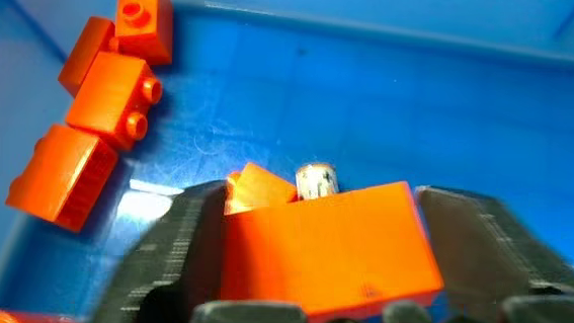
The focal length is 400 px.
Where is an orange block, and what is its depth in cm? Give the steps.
Position in the image: (327, 247)
Endpoints: (223, 278), (427, 240)
Span in pixels = √((427 − 223)² + (278 − 240)²) = 208 px
Real span ≈ 5.0 cm
Distance = focal length × real span / span in pixels = 400 × 5.0 / 208 = 9.6 cm
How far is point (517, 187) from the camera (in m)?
0.139
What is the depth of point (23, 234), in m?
0.130
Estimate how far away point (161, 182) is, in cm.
14.0
